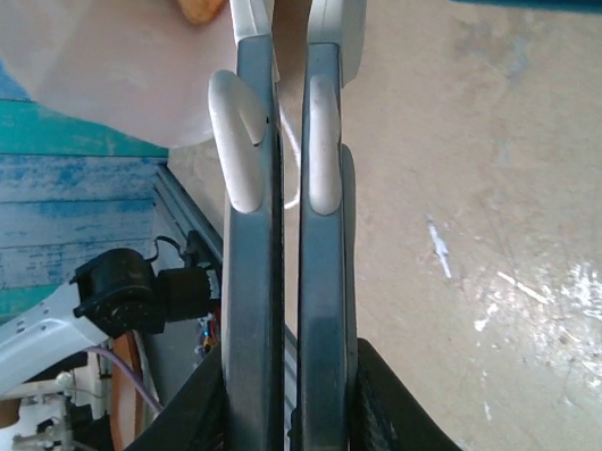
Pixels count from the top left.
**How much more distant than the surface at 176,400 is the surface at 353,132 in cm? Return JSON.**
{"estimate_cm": 24.2}

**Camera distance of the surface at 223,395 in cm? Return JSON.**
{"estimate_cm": 7.5}

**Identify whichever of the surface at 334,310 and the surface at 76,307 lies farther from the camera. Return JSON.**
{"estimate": "surface at 76,307"}

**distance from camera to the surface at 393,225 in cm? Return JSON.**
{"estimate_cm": 28.3}

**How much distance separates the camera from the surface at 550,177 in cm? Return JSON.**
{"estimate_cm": 19.8}

